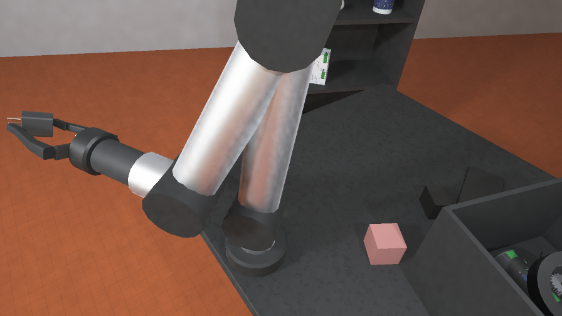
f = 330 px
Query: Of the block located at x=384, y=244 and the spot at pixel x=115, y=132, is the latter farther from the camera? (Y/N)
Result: Y.
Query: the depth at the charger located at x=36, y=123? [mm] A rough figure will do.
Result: 489
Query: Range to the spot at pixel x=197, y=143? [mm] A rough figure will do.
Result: 351
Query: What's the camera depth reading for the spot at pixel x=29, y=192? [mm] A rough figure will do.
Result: 1565
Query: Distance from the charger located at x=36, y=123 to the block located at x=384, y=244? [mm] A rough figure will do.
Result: 564
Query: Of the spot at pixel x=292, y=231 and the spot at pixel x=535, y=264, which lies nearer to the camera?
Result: spot at pixel x=535, y=264
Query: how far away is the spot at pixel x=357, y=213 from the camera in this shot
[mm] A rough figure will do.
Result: 631
